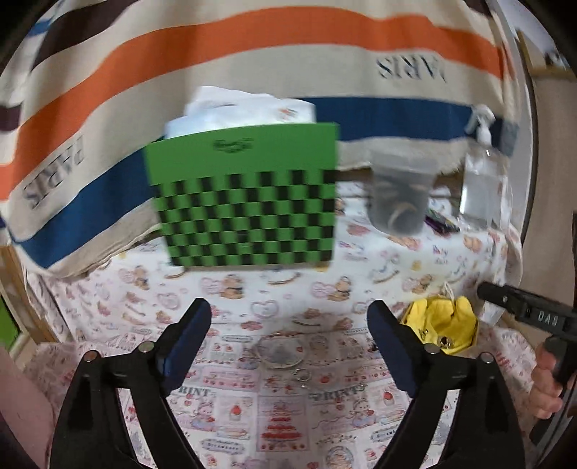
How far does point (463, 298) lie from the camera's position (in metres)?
0.240

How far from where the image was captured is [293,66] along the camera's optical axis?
8.66 inches

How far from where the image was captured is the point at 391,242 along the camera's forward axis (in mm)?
249

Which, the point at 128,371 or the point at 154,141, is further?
the point at 154,141

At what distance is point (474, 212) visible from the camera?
0.287 metres

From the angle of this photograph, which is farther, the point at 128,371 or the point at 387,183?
the point at 387,183

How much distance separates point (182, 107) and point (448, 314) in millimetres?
481

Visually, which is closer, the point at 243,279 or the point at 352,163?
the point at 243,279

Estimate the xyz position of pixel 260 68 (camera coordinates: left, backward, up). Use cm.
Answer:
(3.4, -22.0, 22.1)

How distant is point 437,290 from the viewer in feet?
0.931

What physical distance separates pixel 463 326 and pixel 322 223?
0.869 feet

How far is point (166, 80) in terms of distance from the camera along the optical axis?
0.611ft

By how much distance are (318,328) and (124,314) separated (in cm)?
31.9

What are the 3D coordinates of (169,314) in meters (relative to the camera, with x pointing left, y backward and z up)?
(0.170, -0.276, -0.107)

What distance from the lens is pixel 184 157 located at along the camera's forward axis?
16.8cm

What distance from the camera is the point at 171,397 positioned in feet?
0.633

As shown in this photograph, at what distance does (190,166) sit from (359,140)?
0.234m

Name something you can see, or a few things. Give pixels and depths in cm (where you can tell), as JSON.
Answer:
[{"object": "green box", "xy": [249, 195], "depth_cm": 18.8}, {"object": "bench", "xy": [382, 260], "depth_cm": 25.5}, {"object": "striped blanket", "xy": [252, 47]}, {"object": "clear pump bottle", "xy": [481, 180]}, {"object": "frosted plastic cup", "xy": [400, 191], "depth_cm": 24.0}]
